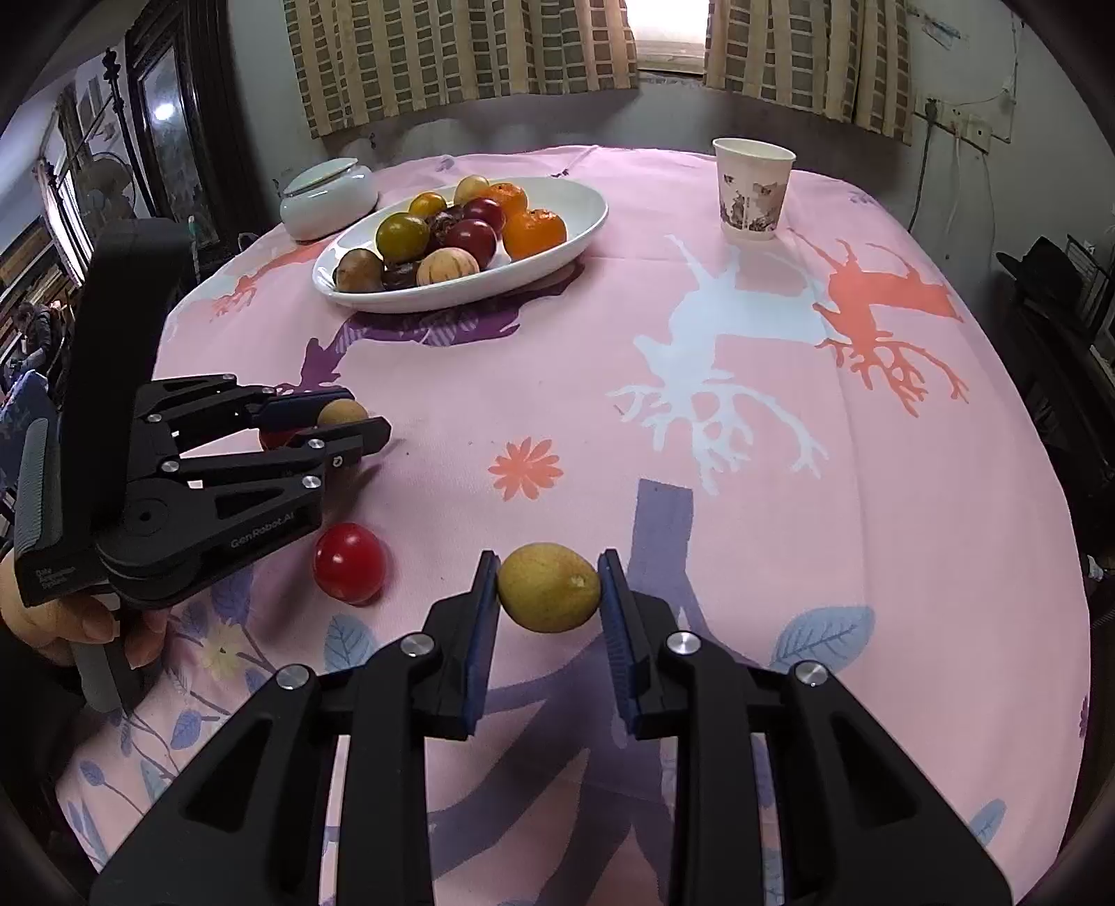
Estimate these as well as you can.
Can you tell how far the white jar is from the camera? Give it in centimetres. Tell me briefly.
Roughly 40.9 cm.
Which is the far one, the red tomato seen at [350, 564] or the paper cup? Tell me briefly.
Probably the paper cup.
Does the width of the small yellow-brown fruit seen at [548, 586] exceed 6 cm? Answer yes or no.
no
